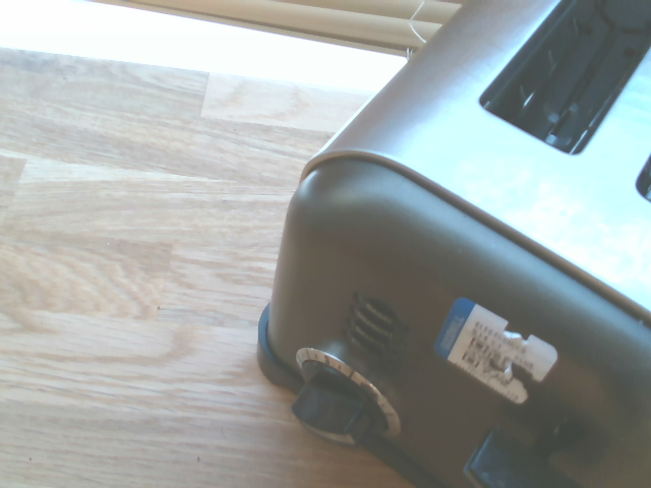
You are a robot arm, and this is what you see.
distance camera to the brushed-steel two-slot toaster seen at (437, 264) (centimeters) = 18.6
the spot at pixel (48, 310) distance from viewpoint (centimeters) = 35.0
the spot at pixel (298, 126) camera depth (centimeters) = 43.5
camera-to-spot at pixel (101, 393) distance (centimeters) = 33.1
